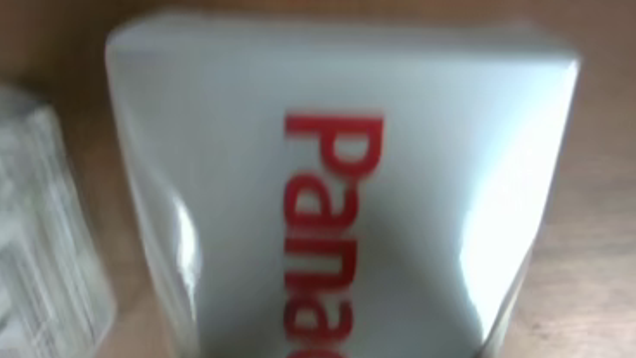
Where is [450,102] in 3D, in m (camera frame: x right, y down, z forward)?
(0.014, -0.008, 0.061)

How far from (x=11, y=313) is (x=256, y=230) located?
0.14 metres

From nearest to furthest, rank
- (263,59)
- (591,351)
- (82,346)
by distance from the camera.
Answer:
(263,59) → (82,346) → (591,351)

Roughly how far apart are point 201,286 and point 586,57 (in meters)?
0.18

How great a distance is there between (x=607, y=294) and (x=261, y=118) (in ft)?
0.72

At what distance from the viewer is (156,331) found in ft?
0.82

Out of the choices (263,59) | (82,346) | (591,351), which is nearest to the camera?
(263,59)

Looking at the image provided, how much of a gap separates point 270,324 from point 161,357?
20.4 cm

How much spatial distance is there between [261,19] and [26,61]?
0.309 ft

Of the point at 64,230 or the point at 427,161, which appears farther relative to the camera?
the point at 64,230

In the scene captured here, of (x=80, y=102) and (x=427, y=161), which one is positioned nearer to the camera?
(x=427, y=161)

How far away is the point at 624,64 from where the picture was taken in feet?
0.67

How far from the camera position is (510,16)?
0.664 ft

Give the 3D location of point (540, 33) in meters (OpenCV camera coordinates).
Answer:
(0.080, -0.052, 0.203)

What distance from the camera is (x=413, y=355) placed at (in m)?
0.07

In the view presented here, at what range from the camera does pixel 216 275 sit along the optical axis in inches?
2.75

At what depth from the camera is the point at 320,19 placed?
0.674ft

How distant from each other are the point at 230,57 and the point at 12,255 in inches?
5.79

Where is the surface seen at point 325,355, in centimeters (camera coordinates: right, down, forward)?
(0.1, 2.3, 7.2)

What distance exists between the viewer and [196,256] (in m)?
0.07

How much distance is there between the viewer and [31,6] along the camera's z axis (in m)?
0.21

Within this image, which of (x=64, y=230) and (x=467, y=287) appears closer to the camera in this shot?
(x=467, y=287)

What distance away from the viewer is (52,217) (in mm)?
203
